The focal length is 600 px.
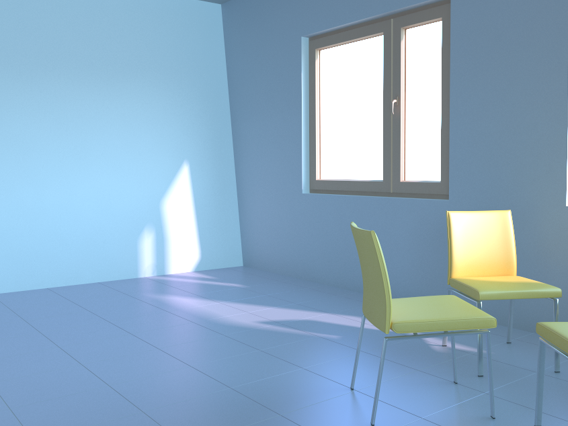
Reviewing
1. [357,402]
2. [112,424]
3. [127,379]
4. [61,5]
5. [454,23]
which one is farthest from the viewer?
[61,5]

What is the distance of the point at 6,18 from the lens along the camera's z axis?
4.59 m

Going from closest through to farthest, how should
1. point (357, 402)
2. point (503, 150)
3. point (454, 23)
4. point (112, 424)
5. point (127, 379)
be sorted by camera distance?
point (112, 424) < point (357, 402) < point (127, 379) < point (503, 150) < point (454, 23)

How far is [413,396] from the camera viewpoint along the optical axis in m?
2.40

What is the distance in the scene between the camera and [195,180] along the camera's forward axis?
17.8ft

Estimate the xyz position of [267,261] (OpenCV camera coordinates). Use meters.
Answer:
(-0.15, 0.43, 5.33)

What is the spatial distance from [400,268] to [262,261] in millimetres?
1673

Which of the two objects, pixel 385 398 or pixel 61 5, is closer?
pixel 385 398

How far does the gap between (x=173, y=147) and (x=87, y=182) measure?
2.75ft

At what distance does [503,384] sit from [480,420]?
1.38 feet

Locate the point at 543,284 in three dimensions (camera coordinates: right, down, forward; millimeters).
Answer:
(1187, 328, 2697)

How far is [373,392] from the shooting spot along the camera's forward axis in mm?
2451

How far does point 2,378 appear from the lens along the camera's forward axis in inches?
106

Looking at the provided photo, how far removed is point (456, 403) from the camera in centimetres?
232

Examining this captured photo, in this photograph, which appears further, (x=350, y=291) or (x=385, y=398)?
(x=350, y=291)

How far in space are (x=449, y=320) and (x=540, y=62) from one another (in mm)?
1762

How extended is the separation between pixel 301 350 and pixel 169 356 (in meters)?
0.65

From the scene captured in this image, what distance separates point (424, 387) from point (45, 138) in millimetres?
3537

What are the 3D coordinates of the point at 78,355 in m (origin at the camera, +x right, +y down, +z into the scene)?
(-1.02, 0.71, 3.00)

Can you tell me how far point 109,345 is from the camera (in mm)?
3167

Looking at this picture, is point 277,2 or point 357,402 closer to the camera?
point 357,402

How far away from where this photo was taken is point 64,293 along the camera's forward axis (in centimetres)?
448

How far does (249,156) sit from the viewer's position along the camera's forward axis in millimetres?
5482
